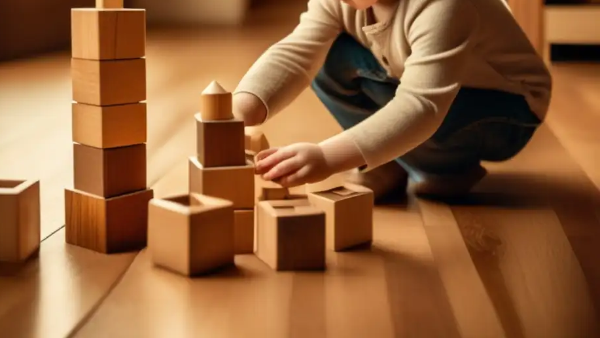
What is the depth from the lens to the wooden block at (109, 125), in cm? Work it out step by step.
Edges: (71, 125), (146, 125)
Physical size parallel to the image plane ≈ 7.6 cm
Apparent size = 146 − 71 = 75 px
Focal length ≈ 1500 px
Depth = focal length × physical size ÷ apparent size = 1500 × 7.6 ÷ 75 = 152.0 cm
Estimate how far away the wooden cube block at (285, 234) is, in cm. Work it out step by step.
Edges: (290, 199), (290, 271)
Physical size parallel to the image plane ≈ 7.2 cm
Apparent size = 271 − 199 = 72 px
Depth = focal length × physical size ÷ apparent size = 1500 × 7.2 ÷ 72 = 150.0 cm
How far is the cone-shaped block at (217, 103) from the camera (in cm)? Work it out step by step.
Edges: (215, 80), (215, 121)
Physical size parallel to the image plane ≈ 4.1 cm
Apparent size = 121 − 80 = 41 px
Depth = focal length × physical size ÷ apparent size = 1500 × 4.1 ÷ 41 = 150.0 cm
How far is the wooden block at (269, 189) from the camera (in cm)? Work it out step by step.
Edges: (254, 189), (288, 189)
Physical size parallel to the image plane ≈ 3.6 cm
Apparent size = 288 − 254 = 34 px
Depth = focal length × physical size ÷ apparent size = 1500 × 3.6 ÷ 34 = 158.8 cm
